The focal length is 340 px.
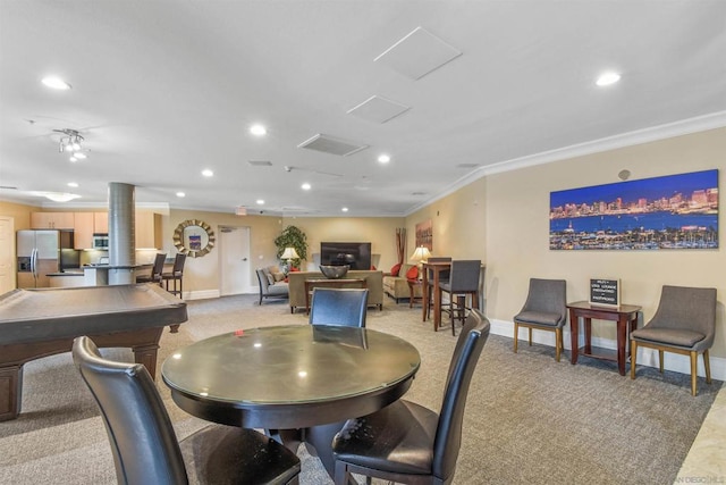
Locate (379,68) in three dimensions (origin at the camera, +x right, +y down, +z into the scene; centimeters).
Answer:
(11, -116, 229)

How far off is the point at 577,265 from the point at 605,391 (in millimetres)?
1604

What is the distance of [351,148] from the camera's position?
13.3ft

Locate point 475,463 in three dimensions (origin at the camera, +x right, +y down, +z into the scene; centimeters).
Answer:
(66, 130, 201)

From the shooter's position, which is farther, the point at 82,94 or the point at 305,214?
the point at 305,214

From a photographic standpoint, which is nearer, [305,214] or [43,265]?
[43,265]

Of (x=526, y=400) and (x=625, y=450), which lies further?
(x=526, y=400)

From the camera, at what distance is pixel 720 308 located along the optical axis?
318 centimetres

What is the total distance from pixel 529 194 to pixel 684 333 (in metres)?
2.22

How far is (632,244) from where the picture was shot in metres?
3.69

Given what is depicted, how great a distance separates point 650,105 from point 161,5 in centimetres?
368

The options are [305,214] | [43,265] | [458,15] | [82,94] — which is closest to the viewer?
[458,15]

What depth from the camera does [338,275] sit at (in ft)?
21.1

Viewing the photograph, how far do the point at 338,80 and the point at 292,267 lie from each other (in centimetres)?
796

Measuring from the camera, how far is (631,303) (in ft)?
12.2

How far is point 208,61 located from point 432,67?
4.79 ft

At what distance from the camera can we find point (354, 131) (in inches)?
139

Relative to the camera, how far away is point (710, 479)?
5.98ft

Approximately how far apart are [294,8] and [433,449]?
2.11 m

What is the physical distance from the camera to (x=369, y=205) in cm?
928

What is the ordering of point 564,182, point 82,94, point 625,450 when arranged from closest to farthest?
point 625,450 → point 82,94 → point 564,182

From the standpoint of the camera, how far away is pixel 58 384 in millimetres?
3279

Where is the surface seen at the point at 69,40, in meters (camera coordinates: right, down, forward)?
(-1.68, -1.16, 1.97)
